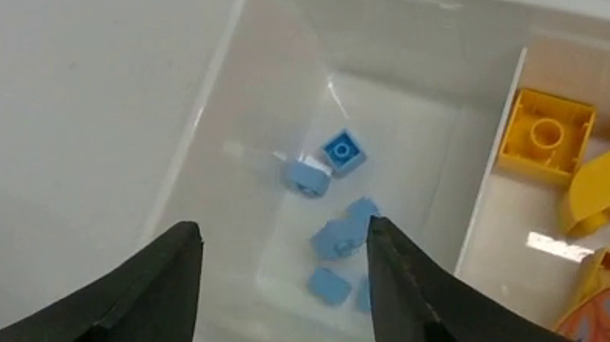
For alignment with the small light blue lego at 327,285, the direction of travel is right.
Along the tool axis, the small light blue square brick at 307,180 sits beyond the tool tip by 9.5 cm.
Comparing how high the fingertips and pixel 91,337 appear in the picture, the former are higher.
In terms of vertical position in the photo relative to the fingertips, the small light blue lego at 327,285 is further down.
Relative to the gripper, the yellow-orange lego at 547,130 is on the right.
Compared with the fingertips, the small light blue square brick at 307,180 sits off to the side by 0.7 cm to the right.
